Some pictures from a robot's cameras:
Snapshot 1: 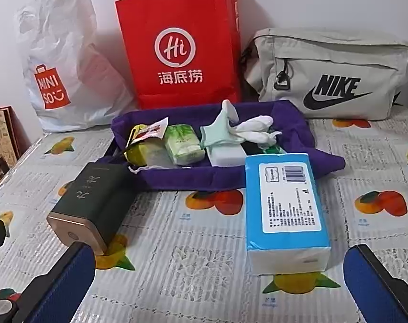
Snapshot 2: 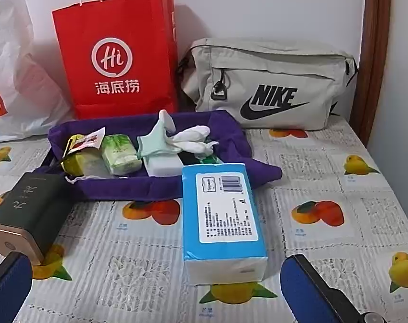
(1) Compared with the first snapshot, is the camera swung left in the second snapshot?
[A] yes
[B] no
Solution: B
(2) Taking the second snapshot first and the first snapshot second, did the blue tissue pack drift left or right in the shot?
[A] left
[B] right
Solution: B
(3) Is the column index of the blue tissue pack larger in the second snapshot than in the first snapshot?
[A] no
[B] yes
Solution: A
